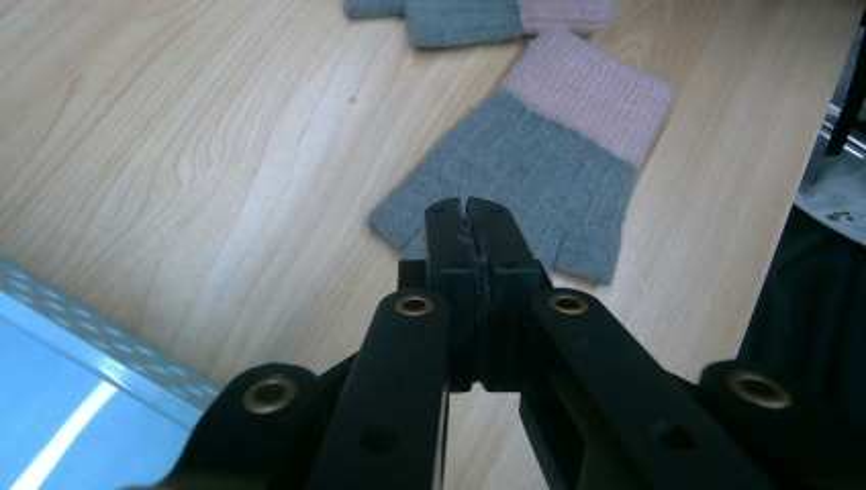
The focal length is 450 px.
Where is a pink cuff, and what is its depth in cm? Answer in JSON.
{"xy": [587, 90], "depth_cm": 22.9}
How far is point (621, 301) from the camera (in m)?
0.220
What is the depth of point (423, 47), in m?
0.249
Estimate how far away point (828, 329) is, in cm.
22.9
